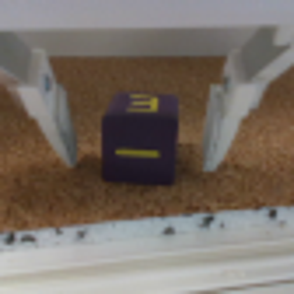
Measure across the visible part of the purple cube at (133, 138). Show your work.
Actual span ≈ 3.4 cm
Opposite edges: (103, 138), (176, 138)
Span in pixels = 176 - 103 = 73 px
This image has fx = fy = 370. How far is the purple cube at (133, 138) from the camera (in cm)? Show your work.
Depth = focal length * actual span / span in pixels = 370 * 3.4 / 73 = 17.2 cm
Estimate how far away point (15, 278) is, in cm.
14.0
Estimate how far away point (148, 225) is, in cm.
16.1
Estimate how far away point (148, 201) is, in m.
0.165
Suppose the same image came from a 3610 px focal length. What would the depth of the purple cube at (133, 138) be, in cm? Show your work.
Depth = focal length * actual span / span in pixels = 3610 * 3.4 / 73 = 168.1 cm
